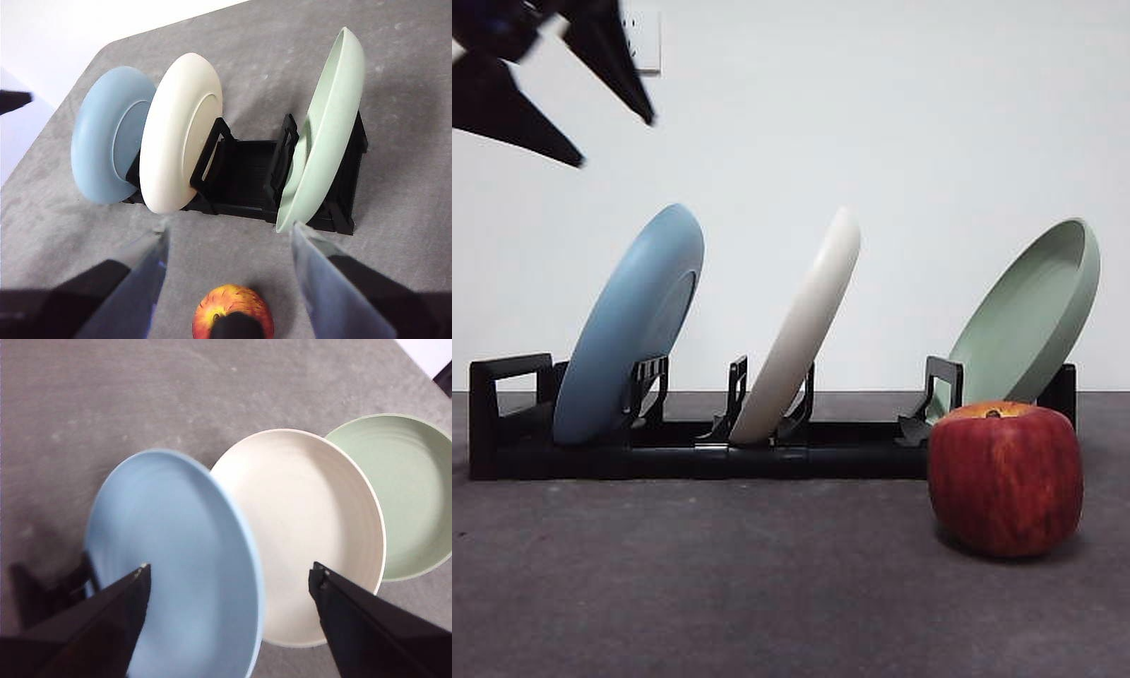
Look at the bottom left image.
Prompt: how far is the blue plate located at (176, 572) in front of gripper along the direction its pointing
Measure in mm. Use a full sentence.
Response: Moving straight along its axis, the tool tip reaches the level of the blue plate located at (176, 572) after 92 mm.

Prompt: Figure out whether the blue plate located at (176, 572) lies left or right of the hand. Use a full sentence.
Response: To bring the tool in line with the blue plate located at (176, 572), nudge it left.

